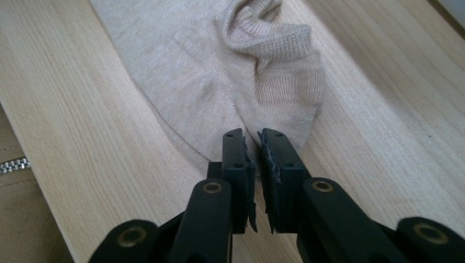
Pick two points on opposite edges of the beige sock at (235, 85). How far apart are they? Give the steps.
Real size: about 9.5 cm
Endpoints: (138, 85), (322, 85)
Size in pixels = 322 - 138 = 184 px
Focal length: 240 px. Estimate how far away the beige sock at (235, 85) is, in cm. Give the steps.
Depth = focal length * real size / size in pixels = 240 * 9.5 / 184 = 12.4 cm
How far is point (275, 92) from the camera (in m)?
0.103
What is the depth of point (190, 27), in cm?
12.8
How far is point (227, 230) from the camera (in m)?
0.051
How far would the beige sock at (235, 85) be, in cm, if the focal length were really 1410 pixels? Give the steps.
Depth = focal length * real size / size in pixels = 1410 * 9.5 / 184 = 72.8 cm
